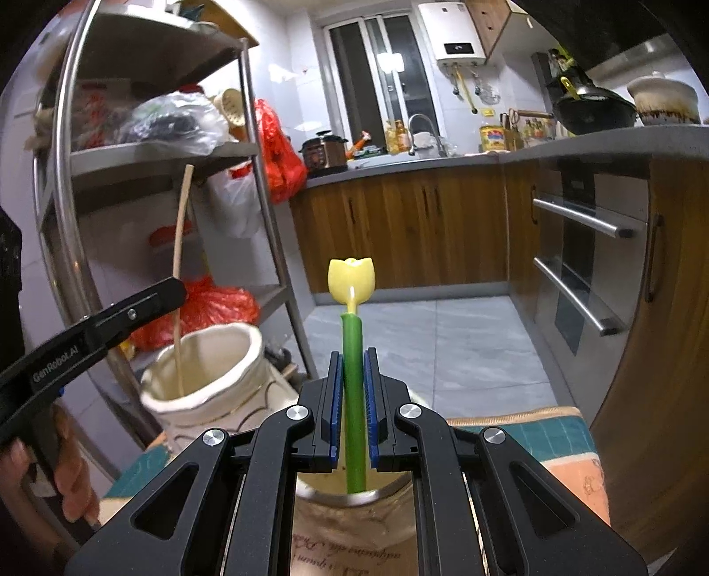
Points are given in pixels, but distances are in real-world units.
Now find how far the spot at pixel (534, 130) is from the spot at pixel (411, 143). Reply in plain English. -> The distance is about 838 millimetres.
Quick one: the spot at pixel (465, 131) nearer the lens than the spot at pixel (539, 109)? (yes/no) -> No
How far is the spot at pixel (197, 187) from where the picture was taken? Reply in plain English. -> That's 839 millimetres.
What's the depth of the spot at pixel (527, 153) in this frame? Reply in plain English. -> I'd say 713 millimetres.
Work out whether the spot at pixel (534, 130) or the spot at pixel (411, 143) is the more distant one. Reply in plain English. -> The spot at pixel (411, 143) is further.
What's the depth of the spot at pixel (353, 465) in this frame? Reply in plain English. -> Roughly 99 millimetres from the viewpoint.
